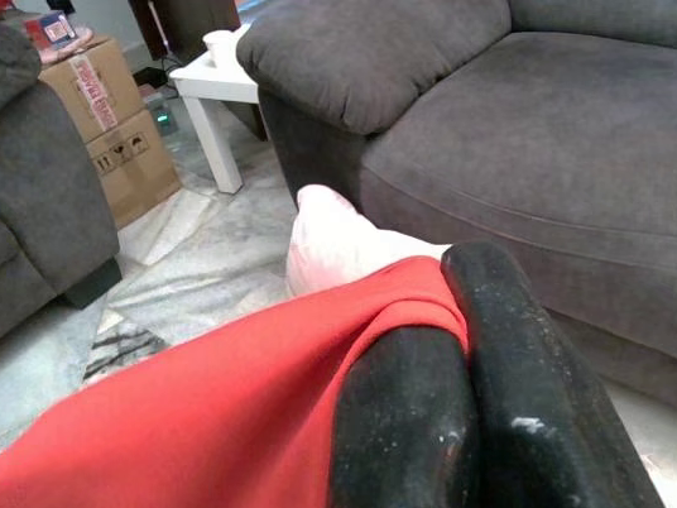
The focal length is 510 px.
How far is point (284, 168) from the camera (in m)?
0.95
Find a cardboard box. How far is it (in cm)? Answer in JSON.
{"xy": [133, 163], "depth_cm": 128.8}
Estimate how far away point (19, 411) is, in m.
0.98
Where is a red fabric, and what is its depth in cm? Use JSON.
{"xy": [169, 485], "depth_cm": 9.1}
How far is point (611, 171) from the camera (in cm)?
65.2
